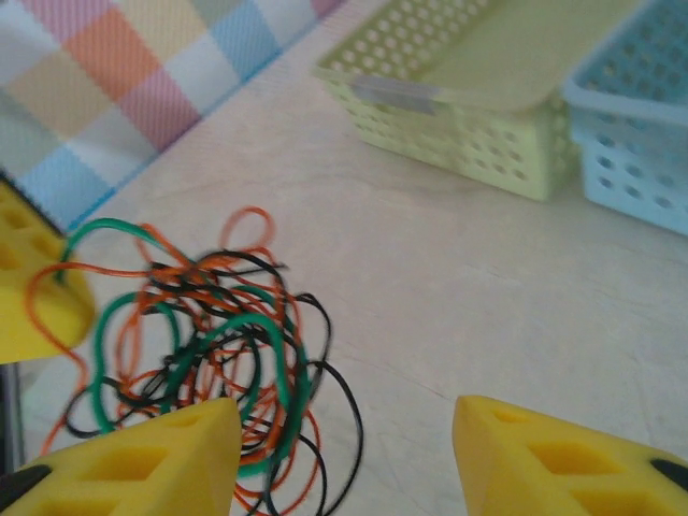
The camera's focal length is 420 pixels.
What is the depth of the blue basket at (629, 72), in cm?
21.3
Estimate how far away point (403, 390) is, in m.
0.233
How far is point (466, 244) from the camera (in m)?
0.275
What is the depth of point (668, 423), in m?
0.175
